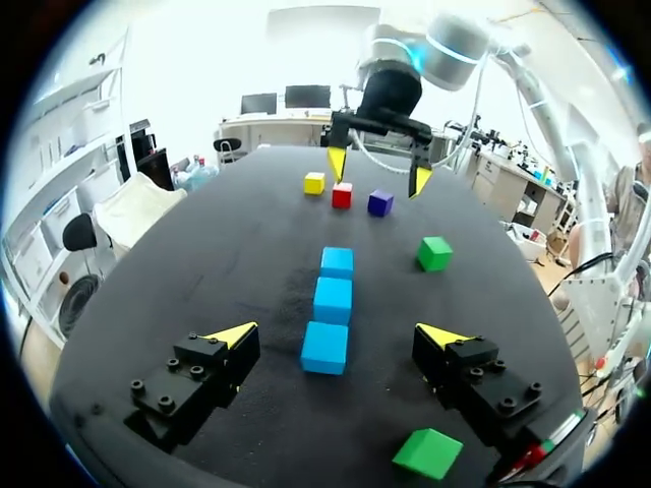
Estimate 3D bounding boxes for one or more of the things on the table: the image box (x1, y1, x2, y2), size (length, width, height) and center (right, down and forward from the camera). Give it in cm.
1. blue cube: [300, 321, 348, 375]; [3.2, 3.0, 2.9]; [-0.1, 8.1, 14.5] cm

